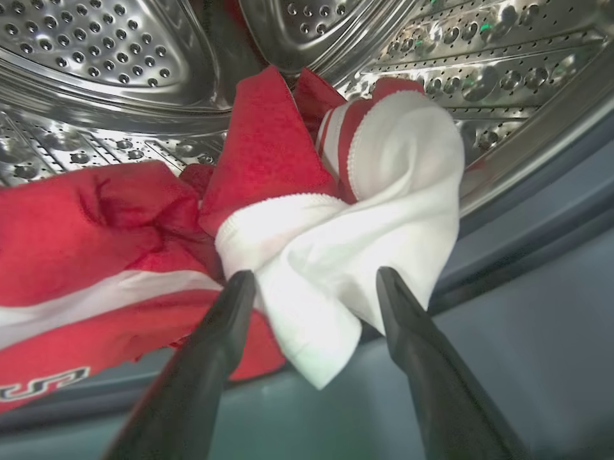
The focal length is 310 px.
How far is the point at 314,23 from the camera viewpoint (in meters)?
0.34

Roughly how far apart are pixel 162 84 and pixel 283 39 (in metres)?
0.14

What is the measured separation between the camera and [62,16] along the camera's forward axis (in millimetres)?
289

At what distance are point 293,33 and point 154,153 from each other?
0.650 feet

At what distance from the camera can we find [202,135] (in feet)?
1.20

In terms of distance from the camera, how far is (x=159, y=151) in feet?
1.12

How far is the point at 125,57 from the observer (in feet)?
1.06

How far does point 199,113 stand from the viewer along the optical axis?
36.4 centimetres

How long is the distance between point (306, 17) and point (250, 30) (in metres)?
0.06

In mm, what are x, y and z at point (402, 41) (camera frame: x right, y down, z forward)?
(96, -188, 311)

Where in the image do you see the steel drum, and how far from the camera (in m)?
[77,57], 0.311 m

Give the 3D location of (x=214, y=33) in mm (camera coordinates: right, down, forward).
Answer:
(-96, -205, 335)

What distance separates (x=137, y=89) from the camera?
341mm

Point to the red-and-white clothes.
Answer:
(62, 224)

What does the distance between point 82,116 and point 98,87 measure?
0.03 meters

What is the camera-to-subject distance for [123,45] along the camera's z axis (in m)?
0.32
